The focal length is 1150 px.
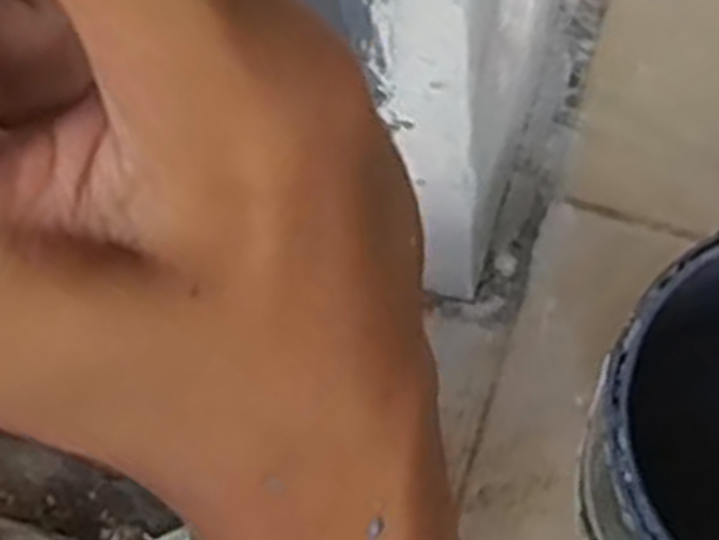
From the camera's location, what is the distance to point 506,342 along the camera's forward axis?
0.695 metres

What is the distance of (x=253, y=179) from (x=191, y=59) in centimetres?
1.5

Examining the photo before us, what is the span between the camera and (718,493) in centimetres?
62.9

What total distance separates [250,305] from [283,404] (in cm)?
1.7

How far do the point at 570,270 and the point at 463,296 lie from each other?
6.8cm

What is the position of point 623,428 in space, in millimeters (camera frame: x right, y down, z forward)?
(110, 66, 476)

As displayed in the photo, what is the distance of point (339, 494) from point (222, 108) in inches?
2.37

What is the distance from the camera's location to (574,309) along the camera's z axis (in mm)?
682

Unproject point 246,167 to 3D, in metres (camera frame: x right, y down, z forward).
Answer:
(-0.012, -0.011, 0.130)

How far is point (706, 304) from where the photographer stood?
0.639 m

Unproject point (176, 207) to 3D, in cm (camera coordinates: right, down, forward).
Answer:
(-2.1, -0.7, 13.7)

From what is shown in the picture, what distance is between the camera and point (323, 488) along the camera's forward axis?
0.522ft

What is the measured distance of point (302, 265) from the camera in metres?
0.139

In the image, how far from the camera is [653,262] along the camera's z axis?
689 mm

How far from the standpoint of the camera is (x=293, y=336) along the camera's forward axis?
0.470 feet

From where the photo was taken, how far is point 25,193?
0.135 metres
